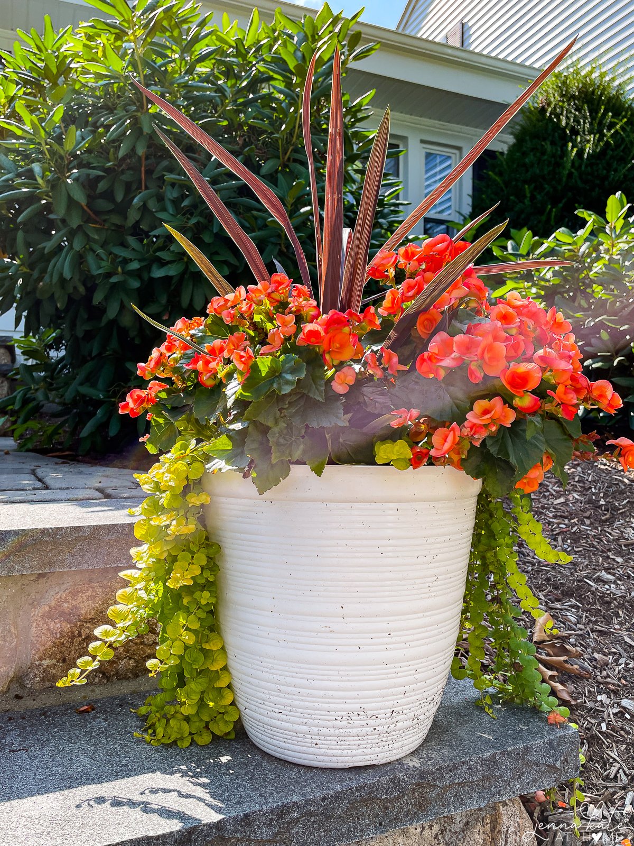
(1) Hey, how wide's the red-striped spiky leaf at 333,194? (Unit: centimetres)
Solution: about 2.2 centimetres
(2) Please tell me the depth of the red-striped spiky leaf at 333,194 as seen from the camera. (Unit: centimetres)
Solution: about 115.5 centimetres
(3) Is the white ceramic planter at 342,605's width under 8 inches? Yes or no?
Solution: no
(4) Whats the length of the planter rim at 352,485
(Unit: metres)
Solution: about 0.357 metres
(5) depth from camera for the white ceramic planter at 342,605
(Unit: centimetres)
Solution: about 107.1 centimetres
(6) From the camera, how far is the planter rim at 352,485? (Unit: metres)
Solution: about 1.064 metres
